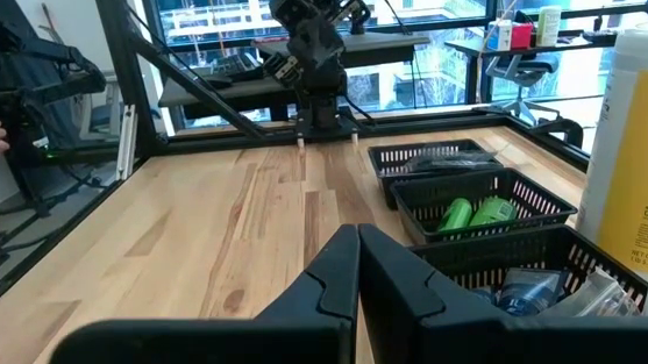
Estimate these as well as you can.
[request] Is the distance from the camera to the point at (x=315, y=301) greater than the distance to the point at (x=479, y=63)?
A: Yes
B: No
[reply] B
[request] camera to the point at (x=364, y=50) distance pls
A: 107cm
B: 75cm
[reply] A
[request] Depth check: is the point at (x=294, y=15) in front of the point at (x=501, y=69) from the camera's point of view?
A: No
B: Yes
[reply] B
[request] The point at (x=50, y=205) or the point at (x=546, y=100): which one is farther away from the camera?
A: the point at (x=546, y=100)
B: the point at (x=50, y=205)
[reply] A
